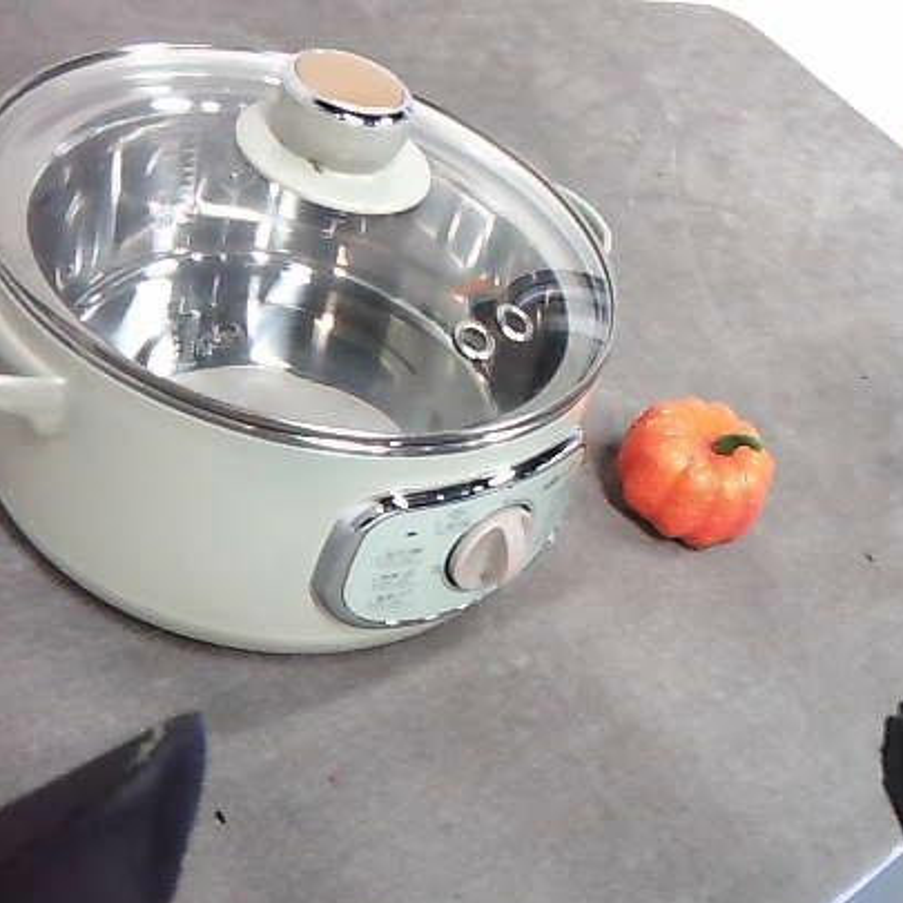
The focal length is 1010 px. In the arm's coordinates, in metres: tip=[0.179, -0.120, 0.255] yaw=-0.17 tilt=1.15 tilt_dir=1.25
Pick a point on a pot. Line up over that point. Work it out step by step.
Pot: at (221, 471)
Going straight down, the gripper lands: below the picture
Gap right in the picture ≈ -0.067 m
Gap up in the picture ≈ 0.168 m
Picture right, in the arm's axes = (cos(yaw), sin(yaw)) = (cos(-0.17), sin(-0.17)) = (0.986, -0.169)
Picture up, in the arm's axes = (-sin(yaw), cos(yaw)) = (0.169, 0.986)
Move = gap right * picture right + gap up * picture up = -0.067 * (0.986, -0.169) + 0.168 * (0.169, 0.986) = (-0.038, 0.177) m
Goal = tip + move = (0.179, -0.120) + (-0.038, 0.177) = (0.141, 0.057) m
Length of the move = sqrt((-0.038)^2 + 0.177^2) = 0.181 m
Lined up to begin with (within 0.02 m)? 0.181 >= 0.02, so no
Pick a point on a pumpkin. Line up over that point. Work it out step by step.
Pumpkin: at (694, 471)
Going straight down, the gripper lands: below the picture
Gap right in the picture ≈ 0.143 m
Gap up in the picture ≈ 0.307 m
Picture right, in the arm's axes = (cos(yaw), sin(yaw)) = (cos(-0.17), sin(-0.17)) = (0.986, -0.169)
Picture up, in the arm's axes = (-sin(yaw), cos(yaw)) = (0.169, 0.986)
Move = gap right * picture right + gap up * picture up = 0.143 * (0.986, -0.169) + 0.307 * (0.169, 0.986) = (0.193, 0.279) m
Goal = tip + move = (0.179, -0.120) + (0.193, 0.279) = (0.372, 0.159) m
Length of the move = sqrt(0.193^2 + 0.279^2) = 0.339 m
Lined up to begin with (within 0.02 m)? 0.339 >= 0.02, so no
